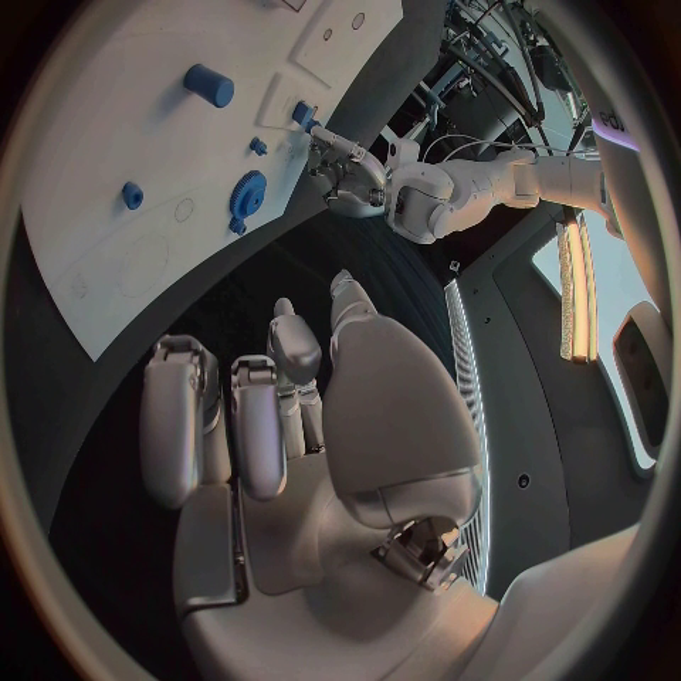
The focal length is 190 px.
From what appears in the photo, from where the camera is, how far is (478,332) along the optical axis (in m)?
1.741

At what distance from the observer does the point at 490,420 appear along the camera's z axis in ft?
3.937

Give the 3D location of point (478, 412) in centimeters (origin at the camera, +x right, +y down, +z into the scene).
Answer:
(121.2, 48.1, 130.5)

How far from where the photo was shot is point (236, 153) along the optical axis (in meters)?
0.160

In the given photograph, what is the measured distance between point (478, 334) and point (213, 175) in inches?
91.27

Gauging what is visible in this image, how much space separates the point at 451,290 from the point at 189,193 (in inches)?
119.27

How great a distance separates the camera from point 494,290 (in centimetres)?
178.3

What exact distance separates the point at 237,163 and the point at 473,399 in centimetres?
193.7

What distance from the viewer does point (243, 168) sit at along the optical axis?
0.188 m

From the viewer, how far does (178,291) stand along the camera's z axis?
0.240 meters

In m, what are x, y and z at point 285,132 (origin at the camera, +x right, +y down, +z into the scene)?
(-0.068, -0.232, 0.200)

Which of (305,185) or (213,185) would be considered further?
(305,185)

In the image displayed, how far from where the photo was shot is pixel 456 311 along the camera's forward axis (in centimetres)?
223.0

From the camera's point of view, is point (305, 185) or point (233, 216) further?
point (305, 185)

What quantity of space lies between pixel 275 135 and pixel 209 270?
0.714ft

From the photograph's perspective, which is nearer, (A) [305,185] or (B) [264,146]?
(B) [264,146]

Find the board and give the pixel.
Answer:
(85, 271)

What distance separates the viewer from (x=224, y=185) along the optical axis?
0.180 metres
